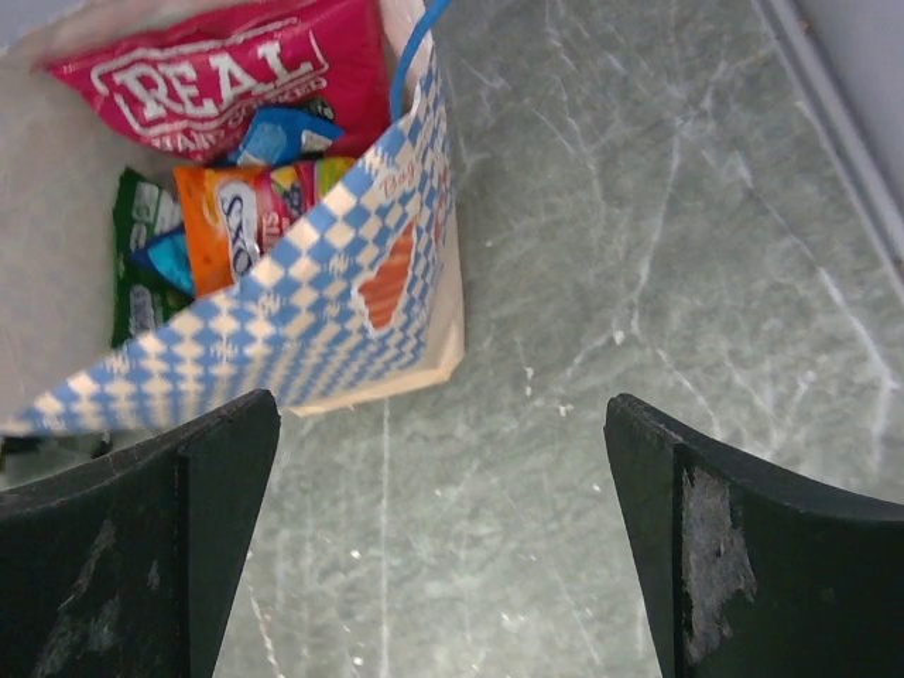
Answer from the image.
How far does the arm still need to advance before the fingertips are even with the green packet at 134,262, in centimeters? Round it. The green packet at 134,262 is 21 cm ahead.
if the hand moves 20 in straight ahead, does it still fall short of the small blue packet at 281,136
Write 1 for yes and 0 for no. 0
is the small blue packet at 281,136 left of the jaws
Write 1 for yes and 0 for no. 1
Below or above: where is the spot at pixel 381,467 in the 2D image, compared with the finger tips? In the 2D image, the spot at pixel 381,467 is below the finger tips.
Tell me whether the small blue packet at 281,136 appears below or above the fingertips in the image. The small blue packet at 281,136 appears above the fingertips in the image.
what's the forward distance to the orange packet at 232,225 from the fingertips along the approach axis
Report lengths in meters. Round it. 0.22 m in the pointing direction.
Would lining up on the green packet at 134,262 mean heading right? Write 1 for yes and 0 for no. 0
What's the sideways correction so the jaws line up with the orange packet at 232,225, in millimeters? For the orange packet at 232,225: 155 mm left.
